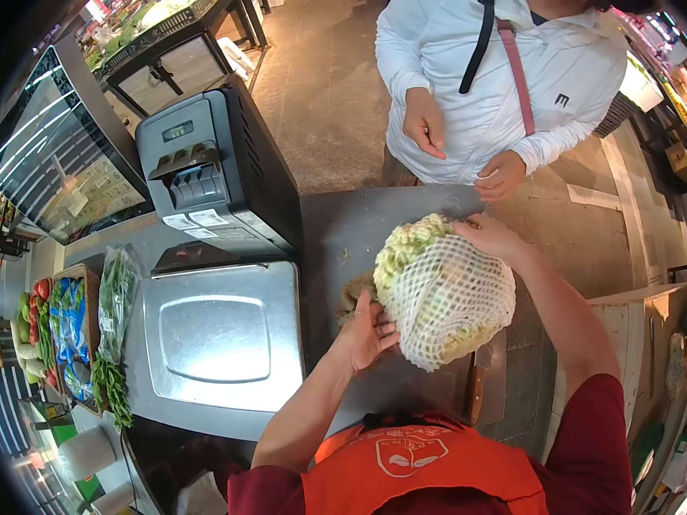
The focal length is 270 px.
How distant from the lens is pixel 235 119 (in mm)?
193

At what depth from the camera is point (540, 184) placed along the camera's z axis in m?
1.29

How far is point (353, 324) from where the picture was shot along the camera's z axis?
365 millimetres

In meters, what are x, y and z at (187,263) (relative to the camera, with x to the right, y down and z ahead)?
(-0.329, 0.006, 0.485)

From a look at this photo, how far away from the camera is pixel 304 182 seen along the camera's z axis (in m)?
1.35

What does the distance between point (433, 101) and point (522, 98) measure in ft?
0.52

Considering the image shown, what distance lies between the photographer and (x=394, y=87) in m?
0.40

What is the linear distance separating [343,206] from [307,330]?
0.26 metres

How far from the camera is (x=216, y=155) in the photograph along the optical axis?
19.6 cm

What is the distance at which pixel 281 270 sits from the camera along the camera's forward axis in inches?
16.62

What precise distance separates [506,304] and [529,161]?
0.29 m

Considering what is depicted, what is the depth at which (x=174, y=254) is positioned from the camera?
0.49 meters

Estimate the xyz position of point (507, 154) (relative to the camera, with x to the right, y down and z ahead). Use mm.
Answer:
(316, -210, 419)

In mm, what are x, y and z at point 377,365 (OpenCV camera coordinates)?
(65, 212, 485)

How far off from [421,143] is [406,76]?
13.6 centimetres

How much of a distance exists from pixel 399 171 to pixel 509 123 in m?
0.42

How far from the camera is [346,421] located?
1.498ft

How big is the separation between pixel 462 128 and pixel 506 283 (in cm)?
30.8
